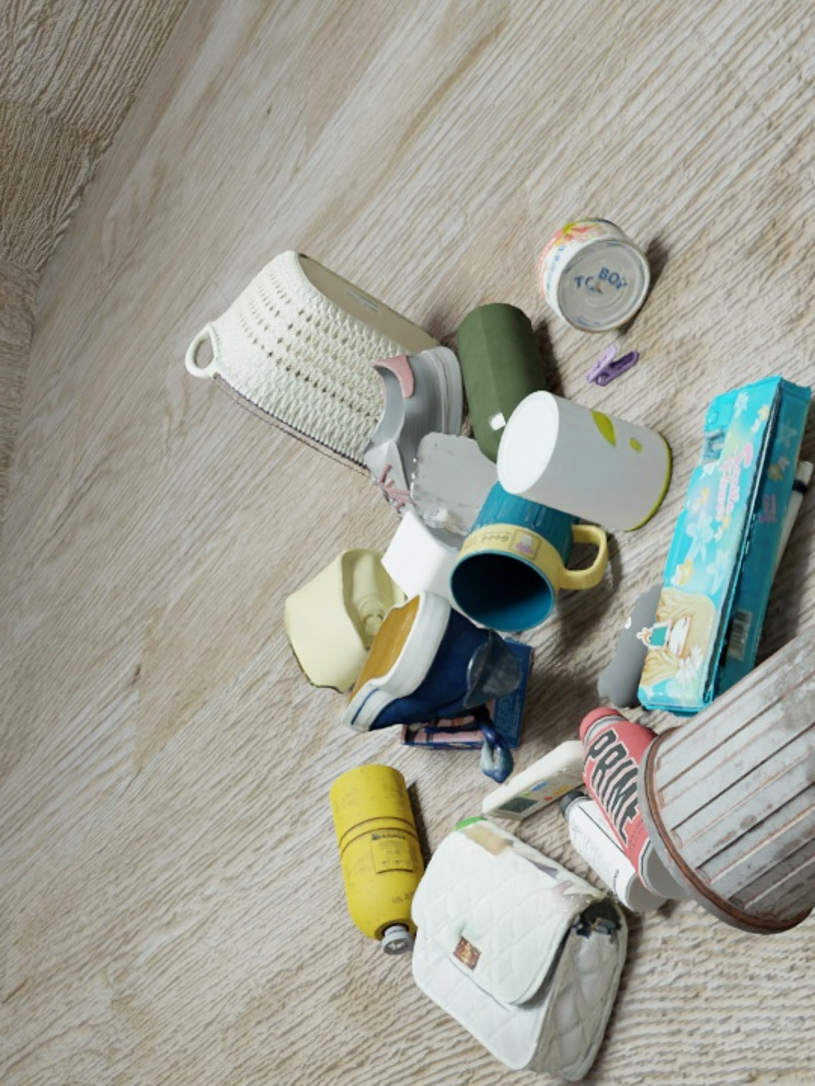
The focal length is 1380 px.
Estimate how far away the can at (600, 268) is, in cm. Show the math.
Endpoints: (593, 217), (593, 333)
Physical span ≈ 9.4 cm
Apparent span = 333 - 217 = 116 px
Depth = focal length * physical span / apparent span = 1380 * 9.4 / 116 = 111.8 cm
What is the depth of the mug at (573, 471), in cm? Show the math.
Endpoints: (503, 431), (665, 494)
Physical span ≈ 13.1 cm
Apparent span = sqrt((665 - 503)^2 + (494 - 431)^2) = 174 px
Depth = focal length * physical span / apparent span = 1380 * 13.1 / 174 = 103.9 cm
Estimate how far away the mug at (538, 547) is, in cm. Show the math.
Endpoints: (474, 524), (602, 580)
Physical span ≈ 10.9 cm
Apparent span = sqrt((602 - 474)^2 + (580 - 524)^2) = 140 px
Depth = focal length * physical span / apparent span = 1380 * 10.9 / 140 = 107.4 cm
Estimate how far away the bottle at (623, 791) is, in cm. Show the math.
Endpoints: (612, 708), (648, 890)
Physical span ≈ 12.3 cm
Apparent span = sqrt((648 - 612)^2 + (890 - 708)^2) = 186 px
Depth = focal length * physical span / apparent span = 1380 * 12.3 / 186 = 91.3 cm
